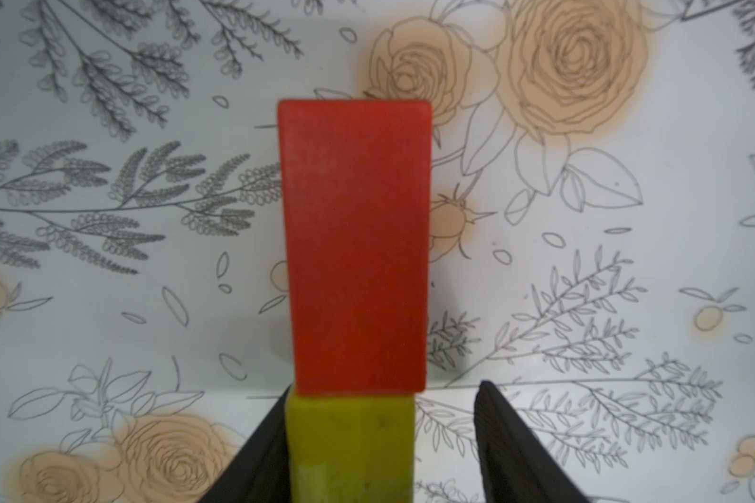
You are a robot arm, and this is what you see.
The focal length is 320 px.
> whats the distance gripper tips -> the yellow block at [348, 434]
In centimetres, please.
About 2.5 cm from the yellow block at [348, 434].
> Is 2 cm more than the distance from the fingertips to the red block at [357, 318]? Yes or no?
no
